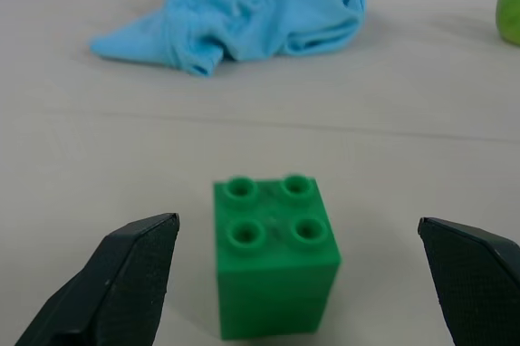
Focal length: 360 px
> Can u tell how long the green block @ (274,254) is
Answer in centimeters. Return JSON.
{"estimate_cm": 4.8}
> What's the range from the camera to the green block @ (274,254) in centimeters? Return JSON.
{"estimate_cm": 8.9}
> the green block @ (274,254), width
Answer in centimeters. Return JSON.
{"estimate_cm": 3.0}
